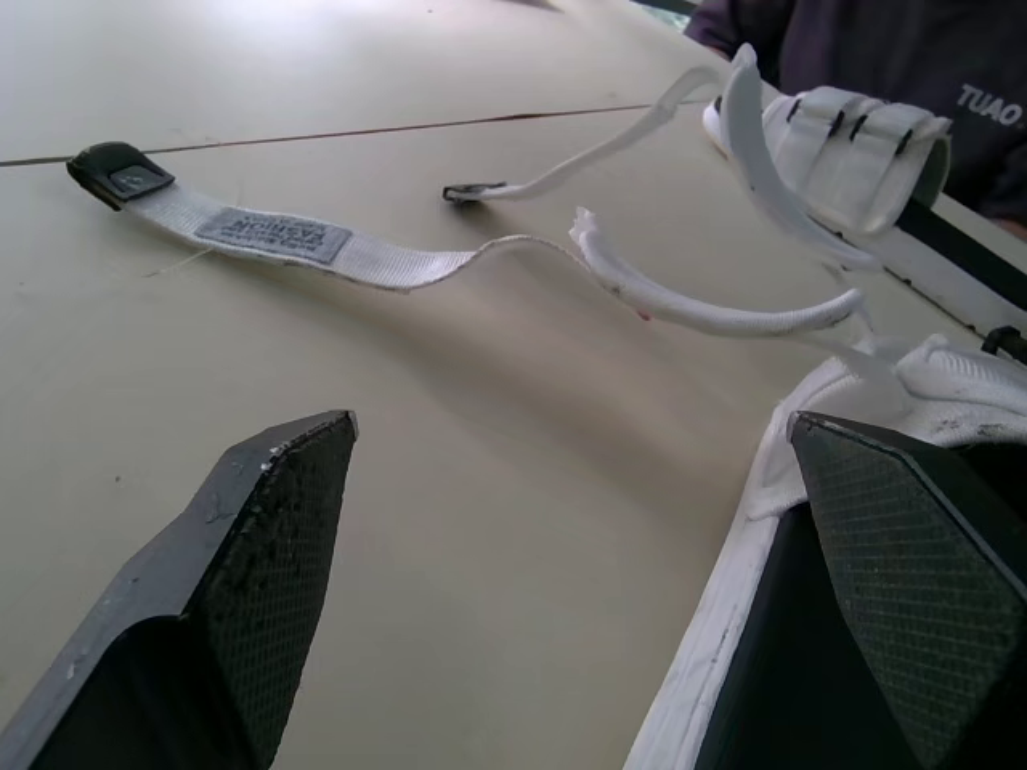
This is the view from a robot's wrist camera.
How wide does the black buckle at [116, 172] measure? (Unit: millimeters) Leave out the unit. 21
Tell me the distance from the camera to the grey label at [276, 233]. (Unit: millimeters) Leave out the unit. 186
